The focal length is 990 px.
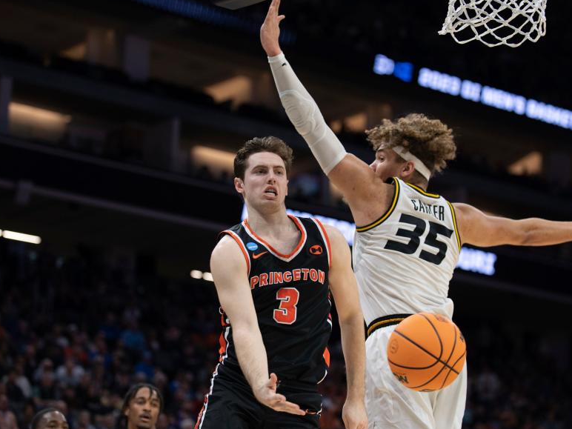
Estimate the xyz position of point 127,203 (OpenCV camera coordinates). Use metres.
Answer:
(-4.01, -0.28, 25.13)

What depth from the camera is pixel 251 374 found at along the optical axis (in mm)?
4569

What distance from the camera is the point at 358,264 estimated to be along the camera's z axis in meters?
5.94

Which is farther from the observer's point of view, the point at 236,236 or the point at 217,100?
the point at 217,100

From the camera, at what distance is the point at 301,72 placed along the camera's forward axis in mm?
32457

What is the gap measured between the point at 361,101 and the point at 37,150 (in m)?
14.2

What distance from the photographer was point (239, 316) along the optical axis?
4739 millimetres

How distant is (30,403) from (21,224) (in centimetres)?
1339

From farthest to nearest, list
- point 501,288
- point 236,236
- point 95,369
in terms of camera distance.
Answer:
point 501,288, point 95,369, point 236,236

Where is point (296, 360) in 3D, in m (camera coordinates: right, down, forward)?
(0.05, 0.73, 4.95)

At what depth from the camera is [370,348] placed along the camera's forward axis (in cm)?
568

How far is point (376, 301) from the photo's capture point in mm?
5793

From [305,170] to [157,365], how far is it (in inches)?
567

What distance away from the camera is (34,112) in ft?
97.7

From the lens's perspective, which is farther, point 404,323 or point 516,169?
point 516,169

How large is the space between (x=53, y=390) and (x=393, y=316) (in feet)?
37.9

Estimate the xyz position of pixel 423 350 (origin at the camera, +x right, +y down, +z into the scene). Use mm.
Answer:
(723, 718, 5192)

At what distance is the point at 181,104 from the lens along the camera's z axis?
95.9 feet

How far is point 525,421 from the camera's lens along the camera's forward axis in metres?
26.1

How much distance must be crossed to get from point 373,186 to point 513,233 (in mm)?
1041

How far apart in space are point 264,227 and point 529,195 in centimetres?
3182

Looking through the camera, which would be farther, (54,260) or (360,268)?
(54,260)

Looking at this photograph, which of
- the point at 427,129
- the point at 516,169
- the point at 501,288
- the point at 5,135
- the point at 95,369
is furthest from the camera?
the point at 516,169
